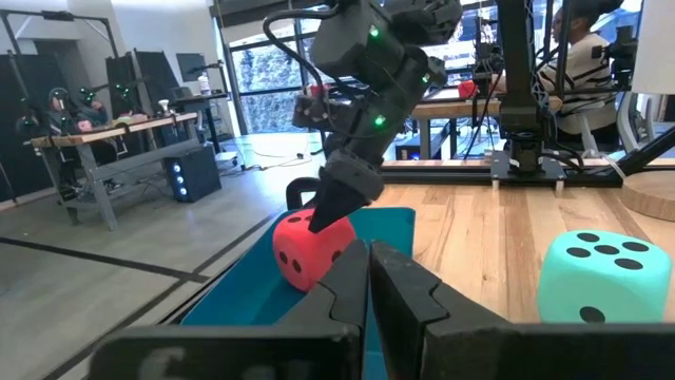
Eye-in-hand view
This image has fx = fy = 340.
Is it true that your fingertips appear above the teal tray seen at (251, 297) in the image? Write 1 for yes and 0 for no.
1.
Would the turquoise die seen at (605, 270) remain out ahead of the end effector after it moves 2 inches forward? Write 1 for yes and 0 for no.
1
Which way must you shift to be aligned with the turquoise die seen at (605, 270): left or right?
The turquoise die seen at (605, 270)? right.
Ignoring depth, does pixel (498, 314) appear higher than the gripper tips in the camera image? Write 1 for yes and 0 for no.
0.
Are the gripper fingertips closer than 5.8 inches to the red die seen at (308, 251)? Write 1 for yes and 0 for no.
0
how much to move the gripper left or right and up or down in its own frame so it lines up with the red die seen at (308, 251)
In the gripper's frame, pointing the fingers straight at the red die seen at (308, 251) calls for a shift of 1.8 inches to the left and 5.3 inches down.
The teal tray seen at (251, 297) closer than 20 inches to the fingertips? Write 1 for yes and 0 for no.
1
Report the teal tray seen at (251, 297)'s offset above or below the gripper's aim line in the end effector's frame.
For the arm to point straight at the teal tray seen at (251, 297), its up/down shift in the gripper's frame is 7.5 inches down.
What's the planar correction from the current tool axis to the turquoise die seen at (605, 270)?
It's 7.7 inches to the right and 3.6 inches down in the gripper's frame.
